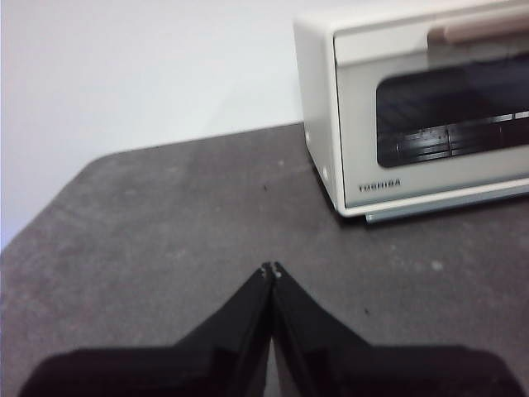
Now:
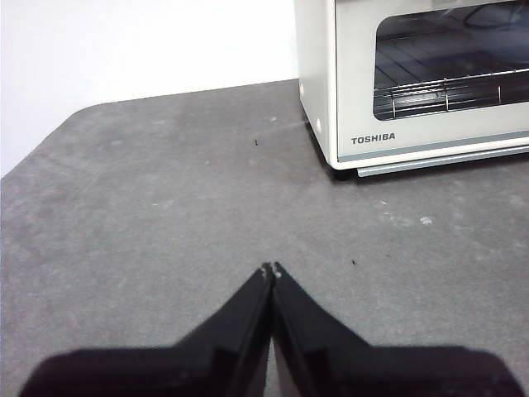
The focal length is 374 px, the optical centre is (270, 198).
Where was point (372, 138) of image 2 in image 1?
[378, 185]
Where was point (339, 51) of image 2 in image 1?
[341, 107]
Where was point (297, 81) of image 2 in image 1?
[302, 126]
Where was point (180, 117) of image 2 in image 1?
[191, 163]
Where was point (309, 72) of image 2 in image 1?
[314, 122]
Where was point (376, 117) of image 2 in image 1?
[381, 165]
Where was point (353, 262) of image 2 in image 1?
[366, 311]
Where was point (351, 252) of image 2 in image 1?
[364, 301]
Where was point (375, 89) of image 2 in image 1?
[378, 139]
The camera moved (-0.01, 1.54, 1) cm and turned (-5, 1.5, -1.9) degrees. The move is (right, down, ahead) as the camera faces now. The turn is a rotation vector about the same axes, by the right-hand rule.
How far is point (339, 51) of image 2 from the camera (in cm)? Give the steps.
Same point in image 1: (341, 107)
Lens distortion: small
Corrected for the turn = (341, 107) rotated by (5, -1.5, 1.9) degrees = (336, 74)
Parallax in y = 74 - 51 = 23 px
Pixels from centre = 74 - 198 = -124 px
Depth = (focal length · move down - pixels from centre · move ahead) / parallax = (374 · 1.54 - (-124) · 1) / 23 = (575.96 - (-124)) / 23 = 699.96 / 23 = 30.4 cm
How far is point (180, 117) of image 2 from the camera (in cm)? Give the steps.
Same point in image 1: (191, 163)
Lens distortion: small
Corrected for the turn = (191, 163) rotated by (5, -1.5, 1.9) degrees = (181, 127)
Parallax in y = 127 - 117 = 10 px
Pixels from centre = 127 - 198 = -71 px
Depth = (focal length · move down - pixels from centre · move ahead) / parallax = (374 · 1.54 - (-71) · 1) / 10 = (575.96 - (-71)) / 10 = 646.96 / 10 = 64.7 cm
